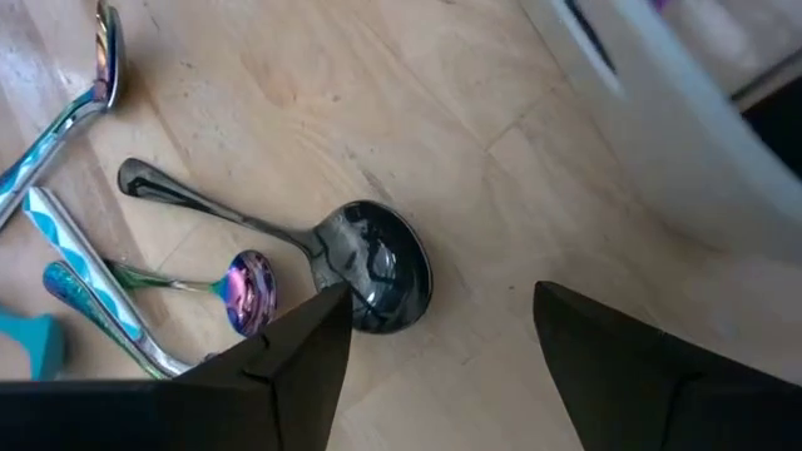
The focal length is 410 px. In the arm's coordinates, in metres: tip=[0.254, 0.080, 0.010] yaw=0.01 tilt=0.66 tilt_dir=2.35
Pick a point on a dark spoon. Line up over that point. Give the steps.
Dark spoon: pixel (370, 271)
Spot straight below the gripper: (461, 293)
Error right in the image ≈ -0.023 m
Error up in the image ≈ 0.006 m
Image right, in the arm's axes = (cos(yaw), sin(yaw)) = (cos(0.01), sin(0.01)) = (1.000, 0.010)
Image up, in the arm's axes = (-sin(yaw), cos(yaw)) = (-0.010, 1.000)
Move = error right × image right + error up × image up = -0.023 × (1.000, 0.010) + 0.006 × (-0.010, 1.000) = (-0.023, 0.006) m
New position = tip + move = (0.254, 0.080) + (-0.023, 0.006) = (0.231, 0.086) m
Distance to move = √((-0.023)² + 0.006²) = 0.024 m
Lined up already (within 0.02 m)? 0.024 ≥ 0.02, so no
